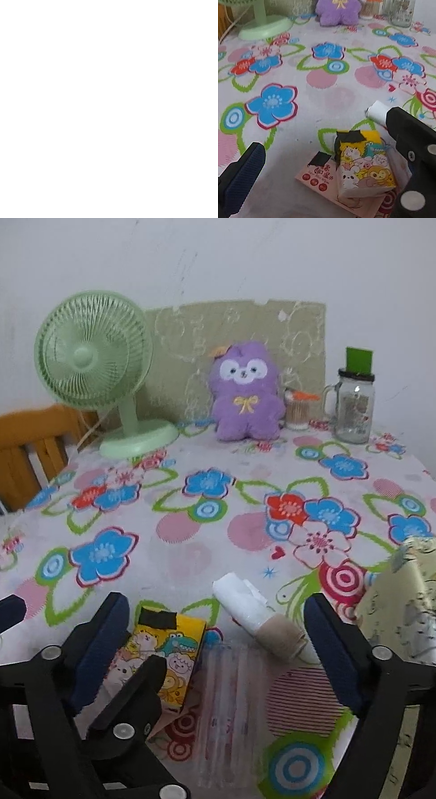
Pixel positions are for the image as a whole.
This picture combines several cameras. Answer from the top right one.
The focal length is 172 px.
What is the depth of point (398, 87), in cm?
28.4
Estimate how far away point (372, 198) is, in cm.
14.7
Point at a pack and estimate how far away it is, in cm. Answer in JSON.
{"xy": [364, 168], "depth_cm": 14.8}
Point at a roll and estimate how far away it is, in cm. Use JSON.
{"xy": [375, 109], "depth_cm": 22.4}
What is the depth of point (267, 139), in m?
0.21
